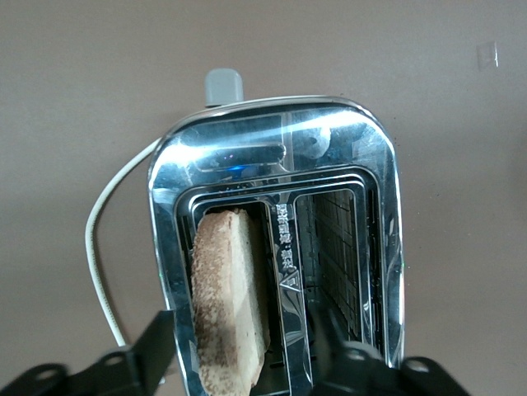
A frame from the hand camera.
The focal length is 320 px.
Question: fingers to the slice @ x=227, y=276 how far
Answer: 3.1 centimeters

